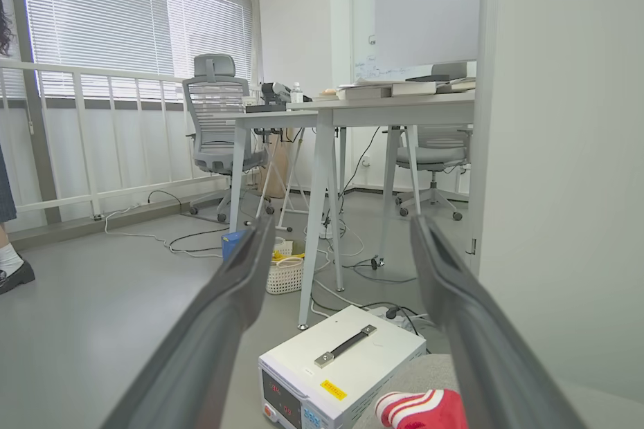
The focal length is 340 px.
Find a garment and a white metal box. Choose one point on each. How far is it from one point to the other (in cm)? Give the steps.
Garment: pixel (428, 425), depth ≈ 30.3 cm
White metal box: pixel (342, 360), depth ≈ 77.0 cm
Offset across the image ≈ 16.7 cm
Depth offset = 77.0 - 30.3 = 46.7 cm
Total distance = sqrt(offset across the image^2 + depth offset^2) = sqrt(16.7^2 + 46.7^2) = 49.6 cm
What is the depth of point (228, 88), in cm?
243.6
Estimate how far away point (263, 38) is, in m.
3.201
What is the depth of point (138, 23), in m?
2.326
